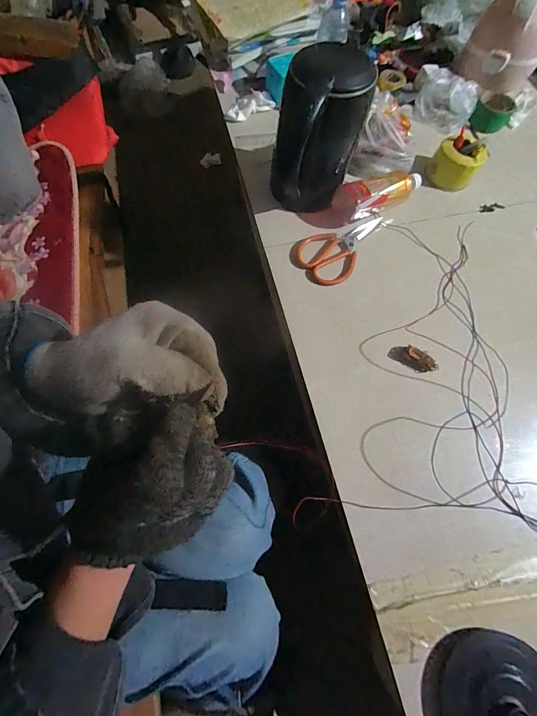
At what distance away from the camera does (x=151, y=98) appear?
129.5 centimetres

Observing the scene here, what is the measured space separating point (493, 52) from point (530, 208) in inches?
14.35

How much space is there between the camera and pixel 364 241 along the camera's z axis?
2.118 ft

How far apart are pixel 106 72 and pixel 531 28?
1406mm

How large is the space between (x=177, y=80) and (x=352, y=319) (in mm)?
1433

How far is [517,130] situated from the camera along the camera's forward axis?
30.89 inches

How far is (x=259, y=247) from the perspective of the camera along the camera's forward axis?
64.2 centimetres

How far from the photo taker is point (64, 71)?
2.342ft

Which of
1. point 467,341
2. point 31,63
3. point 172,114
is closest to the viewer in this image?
point 467,341

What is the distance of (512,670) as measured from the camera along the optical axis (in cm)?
44.4

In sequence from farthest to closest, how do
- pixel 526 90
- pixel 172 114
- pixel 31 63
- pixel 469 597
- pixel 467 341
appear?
pixel 172 114
pixel 526 90
pixel 31 63
pixel 467 341
pixel 469 597

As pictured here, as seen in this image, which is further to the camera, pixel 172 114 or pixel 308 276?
pixel 172 114

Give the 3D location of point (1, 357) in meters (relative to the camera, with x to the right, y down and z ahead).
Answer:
(-0.206, -0.002, 0.240)

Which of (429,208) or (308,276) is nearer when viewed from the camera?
(308,276)

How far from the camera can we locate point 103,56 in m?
1.18

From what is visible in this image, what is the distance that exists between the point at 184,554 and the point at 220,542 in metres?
0.05

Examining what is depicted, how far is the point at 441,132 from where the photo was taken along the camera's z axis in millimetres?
771

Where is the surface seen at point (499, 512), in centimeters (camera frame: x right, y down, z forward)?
(30.2, 19.8, 51.1)

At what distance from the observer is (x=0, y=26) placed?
615 millimetres

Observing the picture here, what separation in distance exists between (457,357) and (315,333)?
224 millimetres

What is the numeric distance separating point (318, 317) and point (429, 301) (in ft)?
0.64

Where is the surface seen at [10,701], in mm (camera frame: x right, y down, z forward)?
(-173, 225, 232)

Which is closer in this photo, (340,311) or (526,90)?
(340,311)
